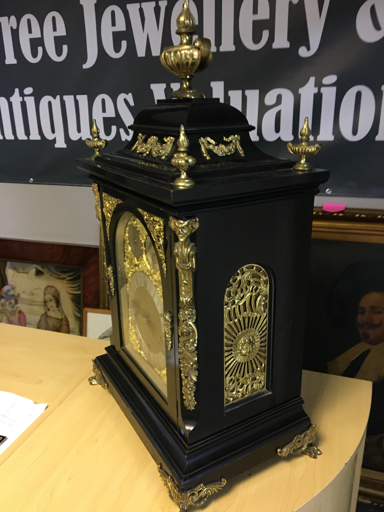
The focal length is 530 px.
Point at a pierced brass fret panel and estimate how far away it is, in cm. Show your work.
Pixel: (246, 332)
Edge pixels: (241, 399), (250, 263)
Apparent size = sqrt((250 - 241)**2 + (399 - 263)**2) = 136 px
Actual size ~ 18.1 cm
Distance from the camera = focal length * actual size / apparent size = 530 * 18.1 / 136 = 70.5 cm
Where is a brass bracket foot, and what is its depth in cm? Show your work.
Pixel: (301, 445)
Edge pixels: (277, 453), (315, 440)
Apparent size = sqrt((315 - 277)**2 + (453 - 440)**2) = 40 px
Actual size ~ 5.9 cm
Distance from the camera = focal length * actual size / apparent size = 530 * 5.9 / 40 = 78.2 cm
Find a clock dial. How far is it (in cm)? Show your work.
Pixel: (141, 301)
Edge pixels: (127, 212), (162, 396)
Apparent size = sqrt((162 - 127)**2 + (396 - 212)**2) = 187 px
Actual size ~ 27.7 cm
Distance from the camera = focal length * actual size / apparent size = 530 * 27.7 / 187 = 78.5 cm
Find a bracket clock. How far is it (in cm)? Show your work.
Pixel: (206, 284)
Edge pixels: (185, 4), (220, 488)
Apparent size = sqrt((220 - 185)**2 + (488 - 4)**2) = 485 px
Actual size ~ 63.8 cm
Distance from the camera = focal length * actual size / apparent size = 530 * 63.8 / 485 = 69.7 cm
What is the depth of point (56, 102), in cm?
114.9
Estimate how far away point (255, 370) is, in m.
0.74
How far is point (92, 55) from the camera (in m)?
1.08
